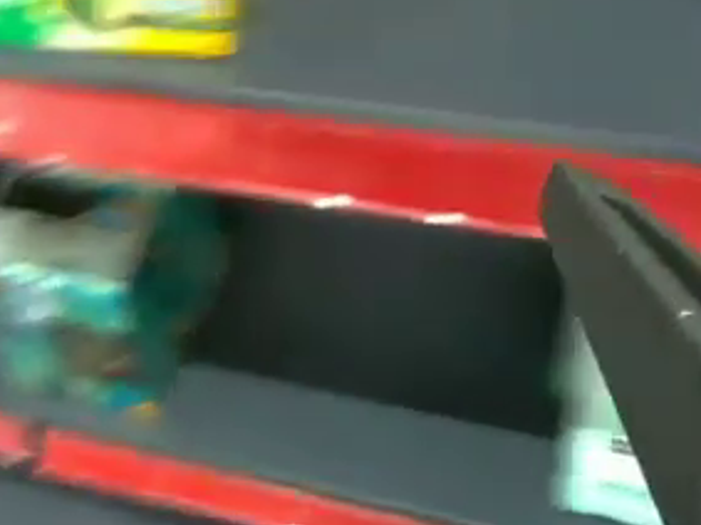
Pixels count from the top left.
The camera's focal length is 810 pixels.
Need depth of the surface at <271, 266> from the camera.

809 mm

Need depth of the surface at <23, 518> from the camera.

960 mm

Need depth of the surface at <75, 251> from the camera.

557 mm

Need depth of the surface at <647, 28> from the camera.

409 mm

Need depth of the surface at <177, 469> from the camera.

668 mm

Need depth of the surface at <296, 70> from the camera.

376 mm

